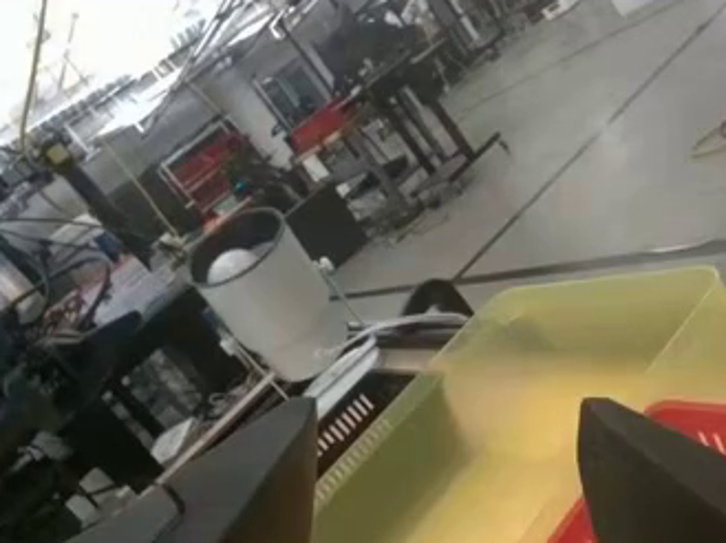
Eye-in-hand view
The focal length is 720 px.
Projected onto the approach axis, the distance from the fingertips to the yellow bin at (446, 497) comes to 29.1 cm.
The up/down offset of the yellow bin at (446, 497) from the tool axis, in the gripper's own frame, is 22.4 cm down.
